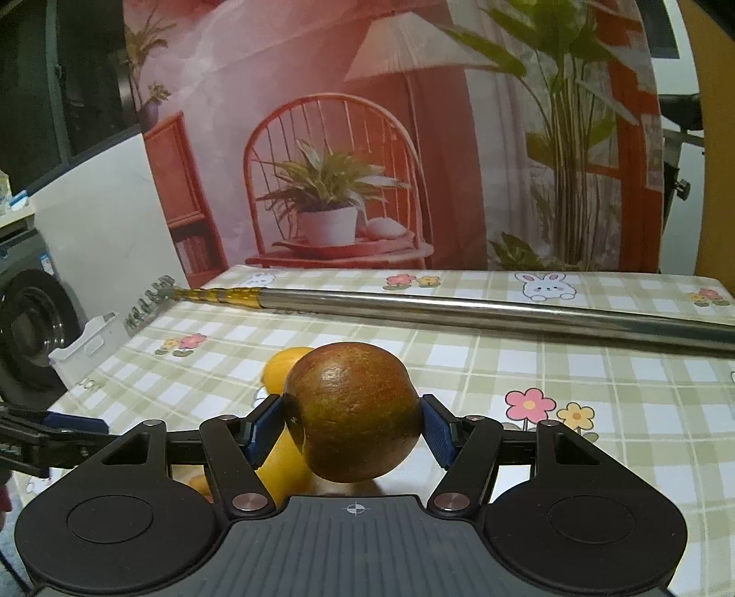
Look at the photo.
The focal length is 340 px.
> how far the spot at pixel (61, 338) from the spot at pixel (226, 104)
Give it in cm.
They're about 119.6 centimetres apart.
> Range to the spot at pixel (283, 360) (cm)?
27.3 centimetres from the camera.
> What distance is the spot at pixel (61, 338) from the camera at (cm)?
107.6 centimetres.
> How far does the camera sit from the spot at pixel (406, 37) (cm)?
Looks like 46.7 centimetres.
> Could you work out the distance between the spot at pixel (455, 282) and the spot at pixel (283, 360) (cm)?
Somewhere around 27.7 centimetres.
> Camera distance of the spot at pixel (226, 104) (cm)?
64.6 centimetres.
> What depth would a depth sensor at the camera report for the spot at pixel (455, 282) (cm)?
That's 45.1 centimetres.
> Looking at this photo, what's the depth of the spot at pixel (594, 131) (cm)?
Looks like 43.5 centimetres.
